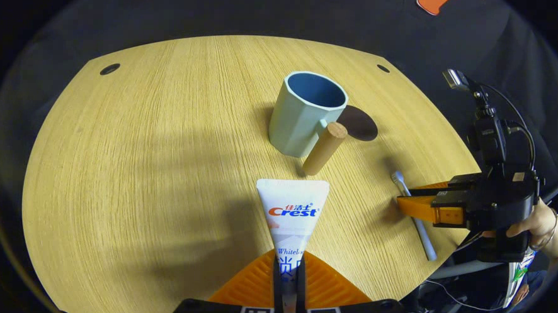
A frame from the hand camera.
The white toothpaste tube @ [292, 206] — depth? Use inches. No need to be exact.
About 5 inches.

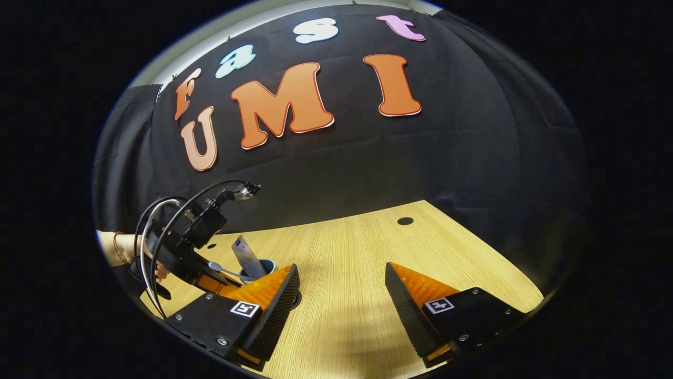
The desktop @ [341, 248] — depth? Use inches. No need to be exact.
About 17 inches.

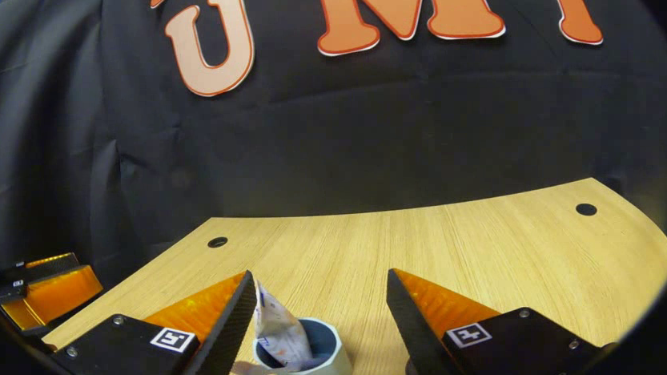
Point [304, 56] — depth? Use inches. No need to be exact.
About 17 inches.

